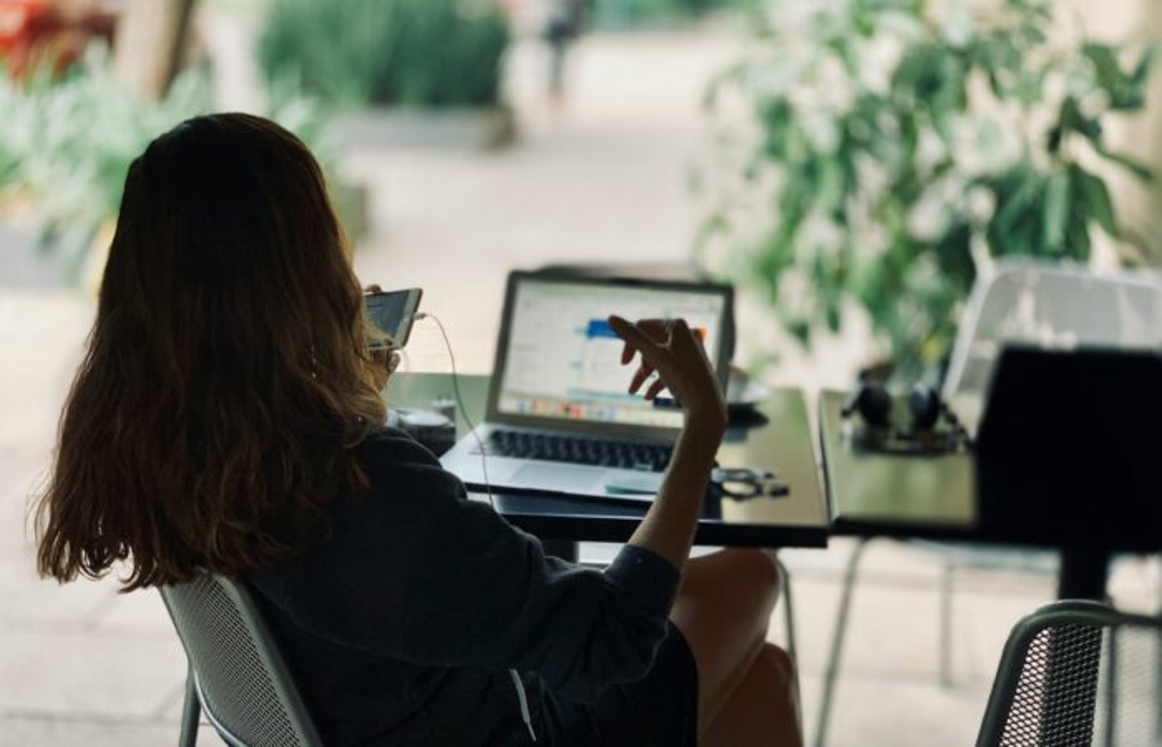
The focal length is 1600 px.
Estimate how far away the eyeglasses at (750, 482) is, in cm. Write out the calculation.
Endpoints: (711, 484), (788, 486)
Real size ≈ 10.1 cm
Size in pixels = sqrt((788 - 711)^2 + (486 - 484)^2) = 77 px
Distance from the camera = focal length * real size / size in pixels = 1600 * 10.1 / 77 = 209.9 cm
